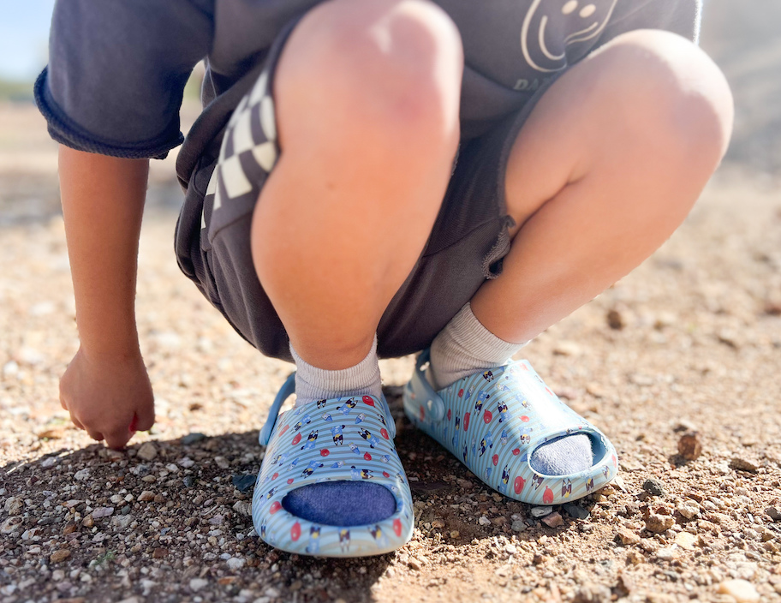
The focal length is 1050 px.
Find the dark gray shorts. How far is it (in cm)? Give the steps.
Position in the image: (432, 272)
Opposite edges: (181, 218), (507, 239)
Size in the image = √((507 - 181)² + (239 - 218)²) = 327 px
Actual size ≈ 19.4 cm
Distance = focal length · actual size / size in the image = 1050 · 19.4 / 327 = 62.3 cm
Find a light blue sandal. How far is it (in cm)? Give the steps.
Position in the image: (507, 430)
Opposite edges: (408, 384), (610, 480)
Size in the image = √((610 - 408)² + (480 - 384)²) = 224 px
Actual size ≈ 13.7 cm
Distance = focal length · actual size / size in the image = 1050 · 13.7 / 224 = 64.2 cm
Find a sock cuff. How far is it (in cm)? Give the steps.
Position in the image: (479, 337)
Opposite edges: (451, 319), (510, 356)
Size in the image = √((510 - 451)² + (356 - 319)²) = 70 px
Actual size ≈ 4.4 cm
Distance = focal length · actual size / size in the image = 1050 · 4.4 / 70 = 66.0 cm
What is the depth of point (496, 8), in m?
0.576
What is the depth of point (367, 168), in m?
0.509
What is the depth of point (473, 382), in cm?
66.3
